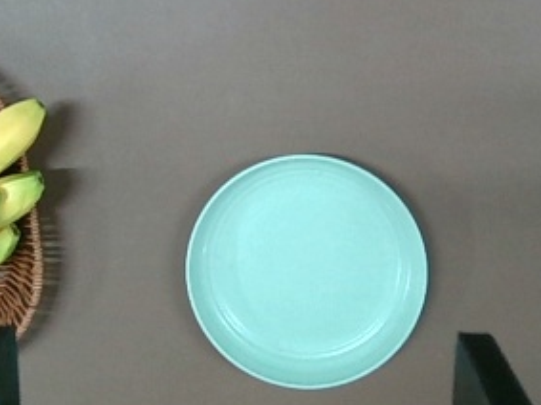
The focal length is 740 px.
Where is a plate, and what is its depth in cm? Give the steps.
Location: (306, 270)
Endpoints: (186, 272), (429, 272)
Size in the image = 429 - 186 = 243 px
Actual size ≈ 20.1 cm
Distance = focal length × actual size / size in the image = 740 × 20.1 / 243 = 61.2 cm
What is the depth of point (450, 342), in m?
0.632
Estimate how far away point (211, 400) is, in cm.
65.0
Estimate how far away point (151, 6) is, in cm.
62.1
